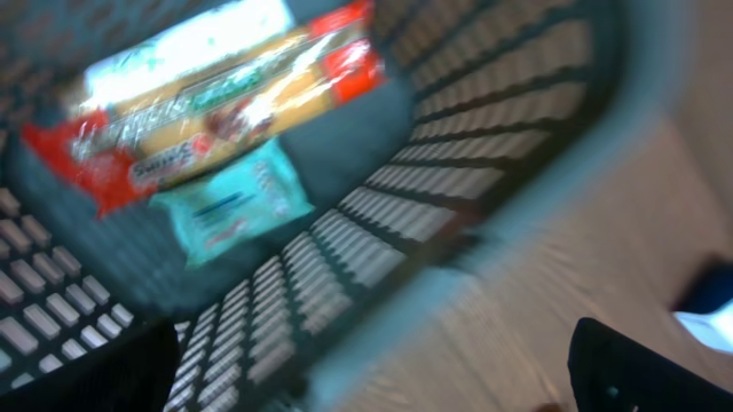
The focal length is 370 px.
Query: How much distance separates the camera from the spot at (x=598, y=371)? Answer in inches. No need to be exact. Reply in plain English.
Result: Looking through the camera, the spot at (x=598, y=371) is about 3 inches away.
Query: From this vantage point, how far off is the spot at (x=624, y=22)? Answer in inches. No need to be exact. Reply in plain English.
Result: Looking through the camera, the spot at (x=624, y=22) is about 7 inches away.
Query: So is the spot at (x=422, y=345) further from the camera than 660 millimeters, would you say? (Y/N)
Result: N
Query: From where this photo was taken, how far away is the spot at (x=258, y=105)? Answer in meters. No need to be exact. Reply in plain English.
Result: Seen from the camera, the spot at (x=258, y=105) lies at a depth of 0.34 meters.
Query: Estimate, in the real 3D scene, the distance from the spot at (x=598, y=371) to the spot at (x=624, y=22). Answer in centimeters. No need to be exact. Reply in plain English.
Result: A string stretched from the spot at (x=598, y=371) to the spot at (x=624, y=22) would measure 18 centimeters.
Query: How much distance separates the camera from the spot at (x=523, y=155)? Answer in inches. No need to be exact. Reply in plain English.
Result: The spot at (x=523, y=155) appears at a camera distance of 8 inches.
